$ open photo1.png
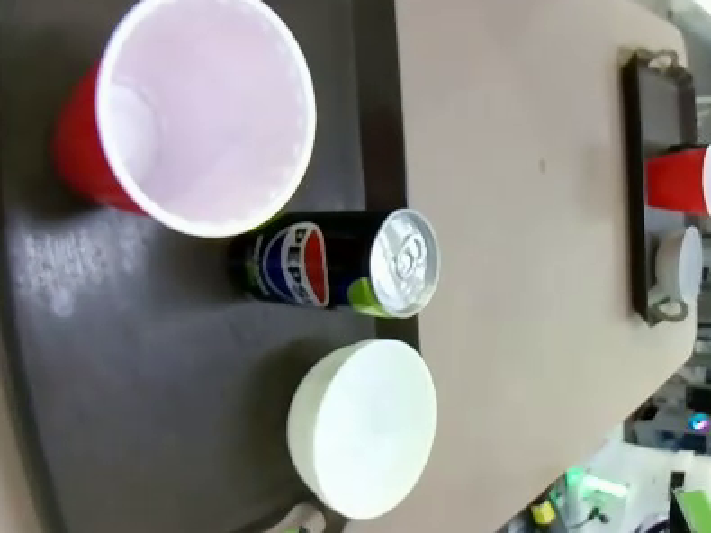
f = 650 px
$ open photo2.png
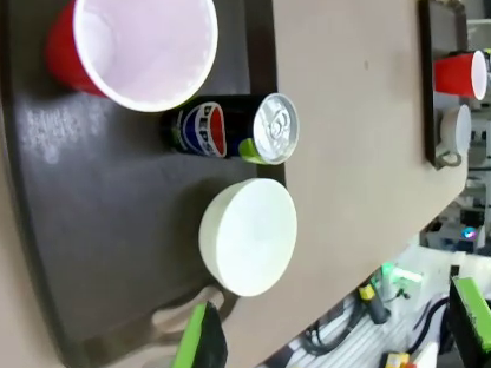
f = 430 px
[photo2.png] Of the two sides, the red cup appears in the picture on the right.
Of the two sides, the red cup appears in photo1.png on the right.
